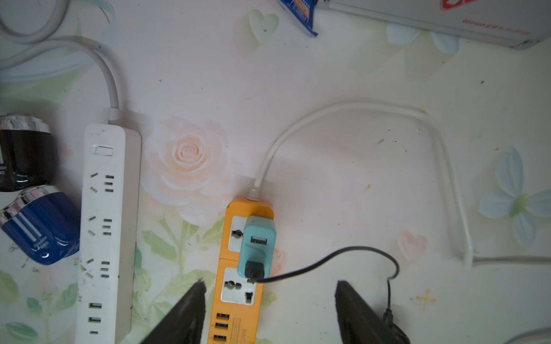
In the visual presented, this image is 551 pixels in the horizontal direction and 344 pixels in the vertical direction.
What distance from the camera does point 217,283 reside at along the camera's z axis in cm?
19.8

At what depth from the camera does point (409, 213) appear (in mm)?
231

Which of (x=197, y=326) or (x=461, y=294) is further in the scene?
(x=461, y=294)

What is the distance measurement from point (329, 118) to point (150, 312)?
0.30 metres

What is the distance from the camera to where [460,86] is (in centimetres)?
22.5

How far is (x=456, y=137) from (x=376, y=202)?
0.12 metres

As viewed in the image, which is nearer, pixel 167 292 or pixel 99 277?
pixel 99 277

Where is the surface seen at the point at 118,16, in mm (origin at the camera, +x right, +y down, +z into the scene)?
(-166, -168, 212)

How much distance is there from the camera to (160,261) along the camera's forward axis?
22.6cm

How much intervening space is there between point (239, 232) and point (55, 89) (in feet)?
0.83

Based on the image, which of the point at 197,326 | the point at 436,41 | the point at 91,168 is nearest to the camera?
the point at 197,326

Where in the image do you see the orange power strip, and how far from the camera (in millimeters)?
[222, 262], 196 millimeters

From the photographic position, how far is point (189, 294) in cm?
8.1

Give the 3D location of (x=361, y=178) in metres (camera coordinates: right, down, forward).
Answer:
(0.108, -0.001, 0.228)

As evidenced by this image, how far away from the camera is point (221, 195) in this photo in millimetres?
224

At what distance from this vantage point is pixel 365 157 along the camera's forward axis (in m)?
0.23

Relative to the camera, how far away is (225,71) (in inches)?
8.58

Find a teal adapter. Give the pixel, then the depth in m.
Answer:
(257,244), 0.150 m

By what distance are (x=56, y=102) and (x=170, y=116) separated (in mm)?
125
